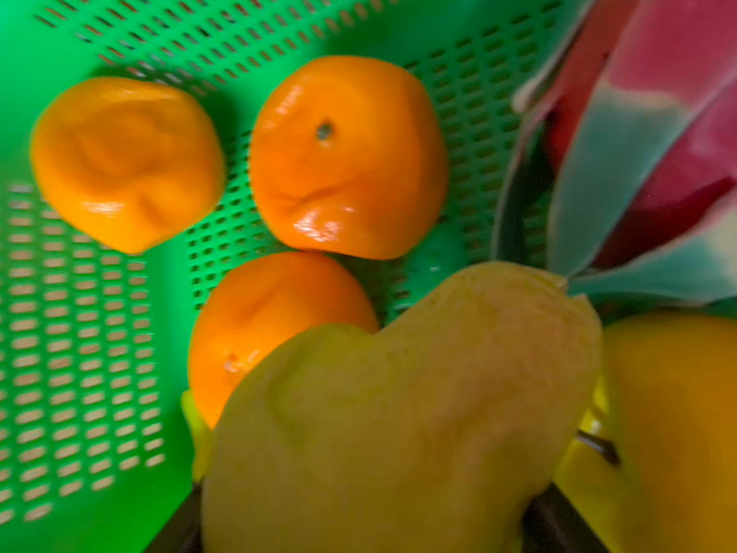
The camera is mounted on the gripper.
Between the orange at (x=348, y=163) and the pear at (x=393, y=441), the object deeper in the scene is the orange.
To fit around the orange at (x=348, y=163), the fingers should spread 7.4 centimeters.
